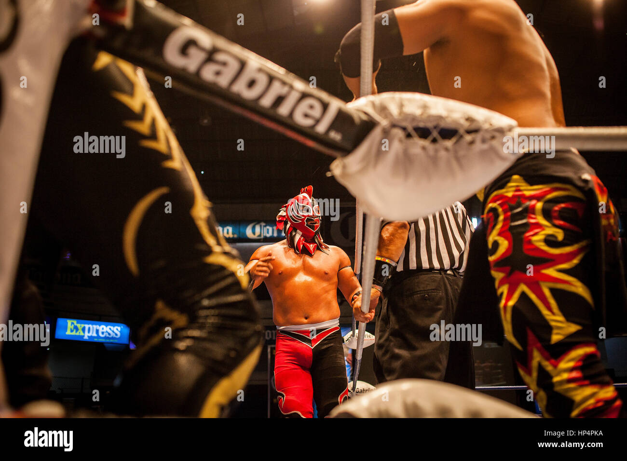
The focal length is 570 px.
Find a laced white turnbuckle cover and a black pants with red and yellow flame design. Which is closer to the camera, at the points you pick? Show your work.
Laced white turnbuckle cover: pixel (422, 154), depth ~ 120.7 cm
Black pants with red and yellow flame design: pixel (551, 280), depth ~ 143.0 cm
Comparison: 120.7 < 143.0
Answer: laced white turnbuckle cover
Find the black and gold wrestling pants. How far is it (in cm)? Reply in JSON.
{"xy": [146, 237], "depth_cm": 108.9}
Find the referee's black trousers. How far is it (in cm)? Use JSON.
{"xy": [416, 331], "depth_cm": 249.6}
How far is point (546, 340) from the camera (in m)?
1.399
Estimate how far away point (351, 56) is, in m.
1.841
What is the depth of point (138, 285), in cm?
107.9
